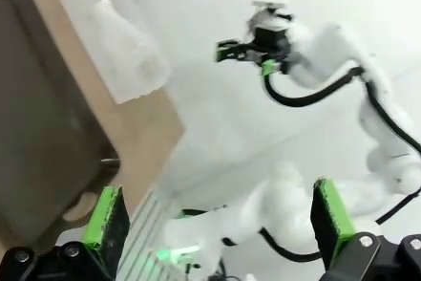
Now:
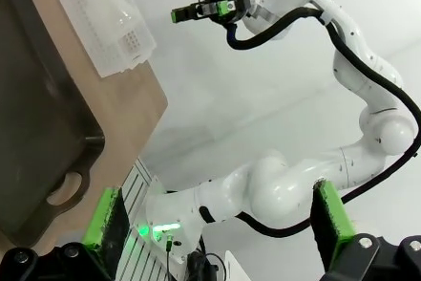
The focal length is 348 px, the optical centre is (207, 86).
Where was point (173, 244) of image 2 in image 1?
[192, 266]
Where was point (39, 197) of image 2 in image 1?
[55, 213]
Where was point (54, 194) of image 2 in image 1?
[70, 211]
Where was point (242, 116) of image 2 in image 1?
[262, 141]
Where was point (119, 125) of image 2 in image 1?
[136, 149]
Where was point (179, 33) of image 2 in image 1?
[198, 62]
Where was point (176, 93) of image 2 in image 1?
[196, 121]
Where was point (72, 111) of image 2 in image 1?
[88, 135]
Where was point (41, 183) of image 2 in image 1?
[58, 200]
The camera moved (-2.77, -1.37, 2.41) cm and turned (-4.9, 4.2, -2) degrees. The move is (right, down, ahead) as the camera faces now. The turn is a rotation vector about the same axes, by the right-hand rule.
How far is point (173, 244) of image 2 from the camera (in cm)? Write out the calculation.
In image 1: (192, 266)
Lens distortion: too large to triangulate
Depth ~ 89.4 cm
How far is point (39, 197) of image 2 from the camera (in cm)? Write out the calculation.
In image 1: (55, 213)
Lens distortion: too large to triangulate
Depth ~ 40.1 cm
